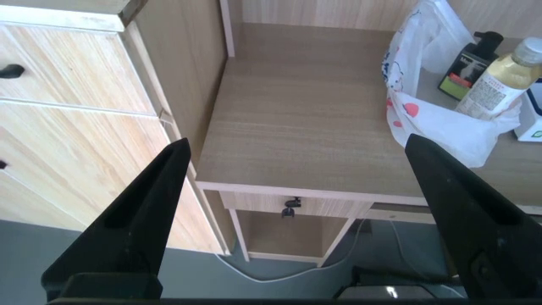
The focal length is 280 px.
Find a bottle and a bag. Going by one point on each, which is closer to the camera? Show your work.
Bottle: pixel (511, 74), depth ~ 41.1 cm
Bag: pixel (432, 37), depth ~ 58.3 cm
Depths: 41.1 < 58.3
Closer: bottle
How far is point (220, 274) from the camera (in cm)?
103.5
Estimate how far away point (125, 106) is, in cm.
38.1
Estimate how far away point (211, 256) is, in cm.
107.1
